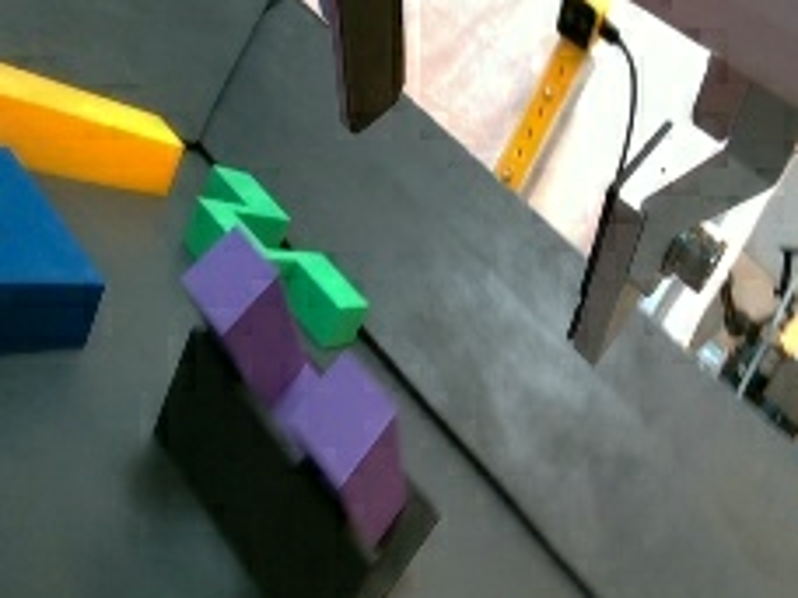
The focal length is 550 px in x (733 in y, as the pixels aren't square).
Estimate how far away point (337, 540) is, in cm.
22.3
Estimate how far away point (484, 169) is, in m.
0.575
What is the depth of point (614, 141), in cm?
61.1
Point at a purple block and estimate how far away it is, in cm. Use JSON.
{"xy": [239, 295], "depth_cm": 22.7}
